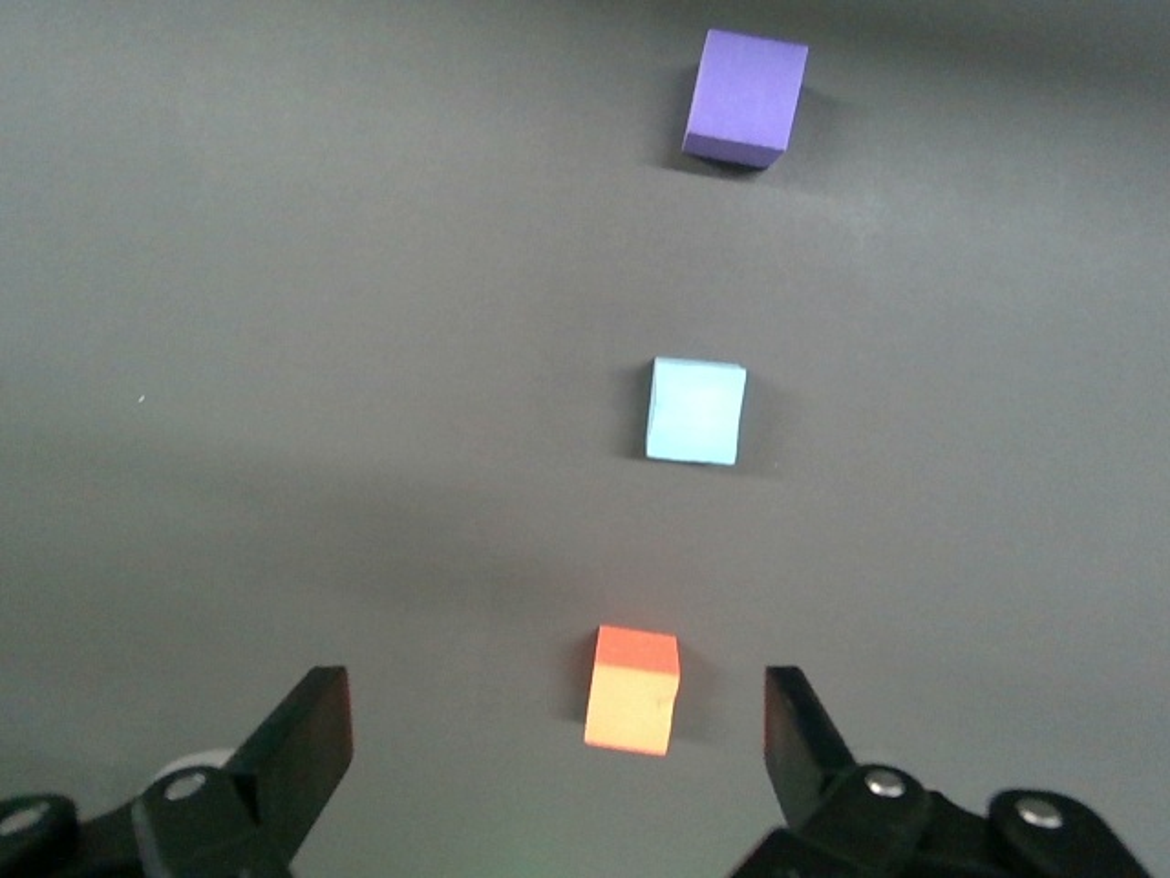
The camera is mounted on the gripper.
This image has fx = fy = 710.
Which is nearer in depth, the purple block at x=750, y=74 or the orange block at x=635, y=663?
It's the purple block.
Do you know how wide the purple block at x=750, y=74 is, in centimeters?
About 6.1 cm across.
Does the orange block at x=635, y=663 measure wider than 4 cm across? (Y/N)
Y.
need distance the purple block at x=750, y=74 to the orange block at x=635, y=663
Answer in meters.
Somewhere around 0.390 m.
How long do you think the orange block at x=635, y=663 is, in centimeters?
That's around 8.4 cm.
